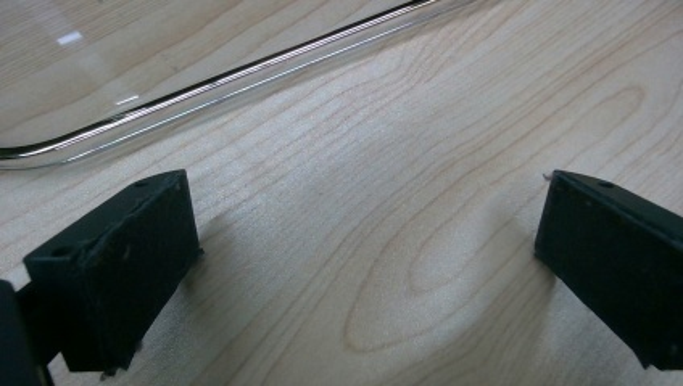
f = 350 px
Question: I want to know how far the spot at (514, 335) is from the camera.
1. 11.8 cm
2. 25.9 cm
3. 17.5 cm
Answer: 1

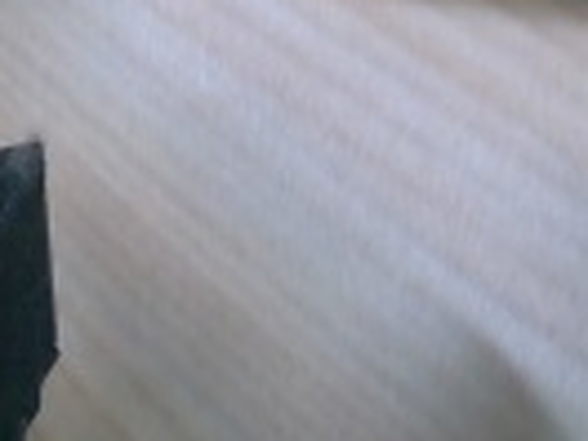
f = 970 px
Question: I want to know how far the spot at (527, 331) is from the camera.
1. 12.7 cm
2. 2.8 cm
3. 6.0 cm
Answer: 1

